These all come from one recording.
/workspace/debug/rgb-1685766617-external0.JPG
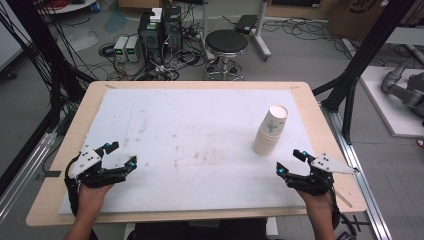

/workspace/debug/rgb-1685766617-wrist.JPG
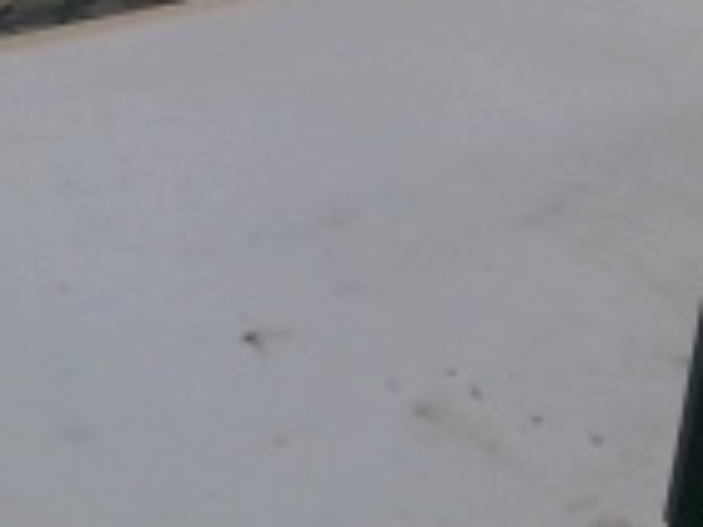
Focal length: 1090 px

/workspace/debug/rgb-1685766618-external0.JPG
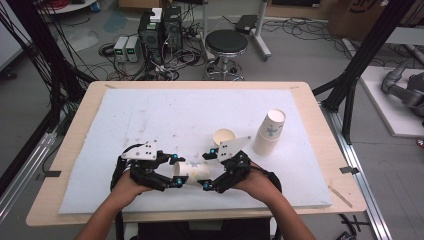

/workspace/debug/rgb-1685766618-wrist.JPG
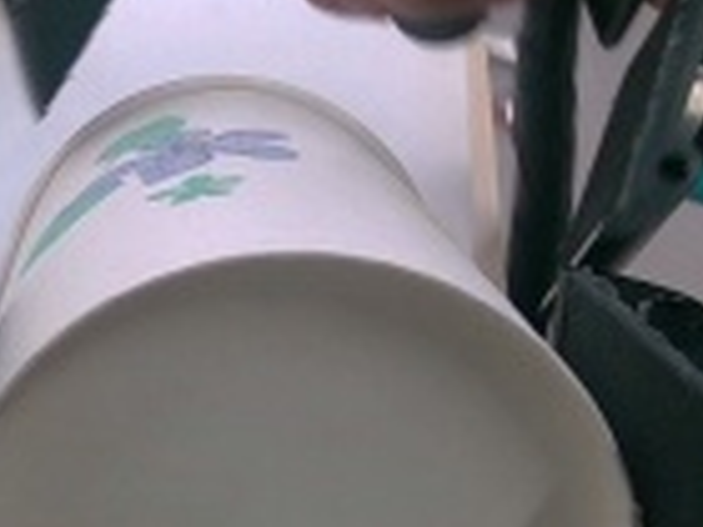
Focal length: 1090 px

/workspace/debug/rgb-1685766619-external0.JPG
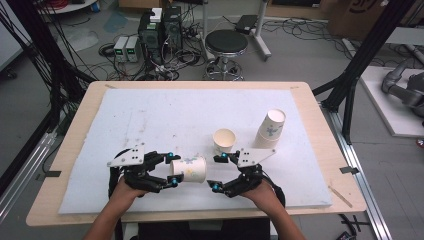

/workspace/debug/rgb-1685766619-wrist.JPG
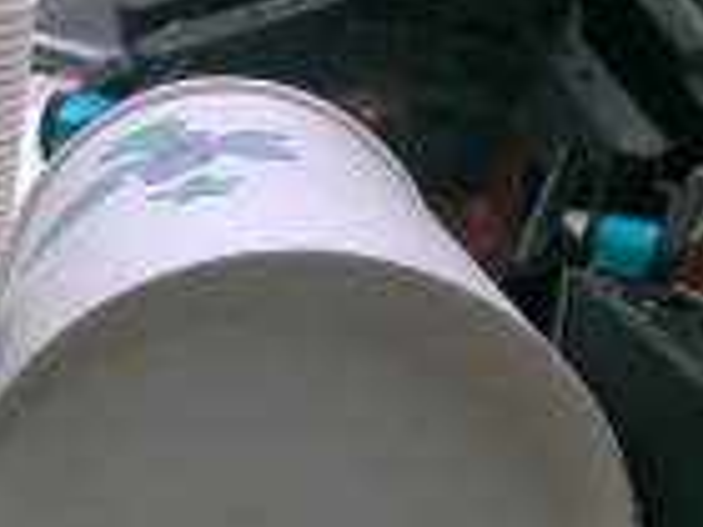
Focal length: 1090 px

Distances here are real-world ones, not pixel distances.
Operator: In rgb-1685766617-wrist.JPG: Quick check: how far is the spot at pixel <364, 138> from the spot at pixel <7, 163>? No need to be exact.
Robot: Close to 13 cm.
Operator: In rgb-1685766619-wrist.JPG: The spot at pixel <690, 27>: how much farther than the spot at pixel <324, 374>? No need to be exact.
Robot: 14 cm.
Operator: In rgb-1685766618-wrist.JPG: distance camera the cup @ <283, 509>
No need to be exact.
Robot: Maybe 8 cm.
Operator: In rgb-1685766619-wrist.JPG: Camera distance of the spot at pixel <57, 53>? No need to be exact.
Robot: That's 278 cm.
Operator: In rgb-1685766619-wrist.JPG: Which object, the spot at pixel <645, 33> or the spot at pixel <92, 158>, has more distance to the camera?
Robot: The spot at pixel <645, 33> is deeper.
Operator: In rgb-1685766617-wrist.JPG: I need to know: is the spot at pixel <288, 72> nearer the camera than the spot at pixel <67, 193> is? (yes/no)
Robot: No.
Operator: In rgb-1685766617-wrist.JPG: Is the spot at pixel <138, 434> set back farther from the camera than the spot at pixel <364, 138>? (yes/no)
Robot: No.
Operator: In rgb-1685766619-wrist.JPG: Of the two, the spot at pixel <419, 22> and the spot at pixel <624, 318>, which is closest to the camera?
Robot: The spot at pixel <624, 318> sits closer.
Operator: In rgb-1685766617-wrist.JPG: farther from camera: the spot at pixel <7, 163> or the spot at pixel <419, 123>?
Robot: Probably the spot at pixel <419, 123>.
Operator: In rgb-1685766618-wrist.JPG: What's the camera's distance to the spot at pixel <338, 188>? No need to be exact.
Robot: It's roughly 10 cm from the lens.
